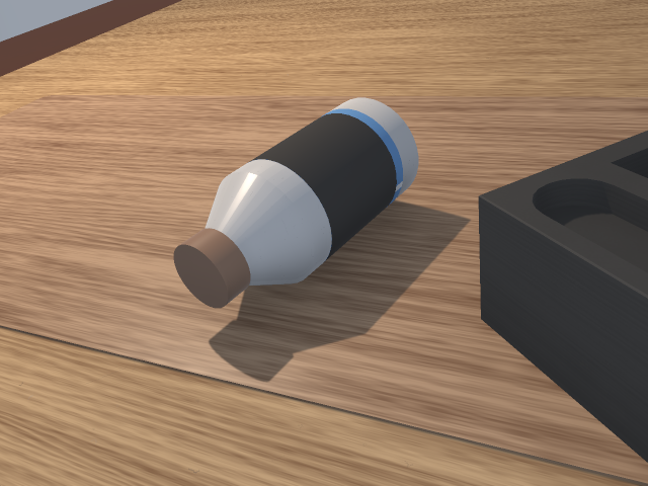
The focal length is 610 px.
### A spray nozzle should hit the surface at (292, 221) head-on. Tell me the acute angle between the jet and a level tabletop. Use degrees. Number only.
23

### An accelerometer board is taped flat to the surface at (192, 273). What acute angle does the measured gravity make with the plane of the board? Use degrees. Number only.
0

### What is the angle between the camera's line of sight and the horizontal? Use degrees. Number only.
32

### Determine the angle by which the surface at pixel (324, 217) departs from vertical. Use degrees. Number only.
14

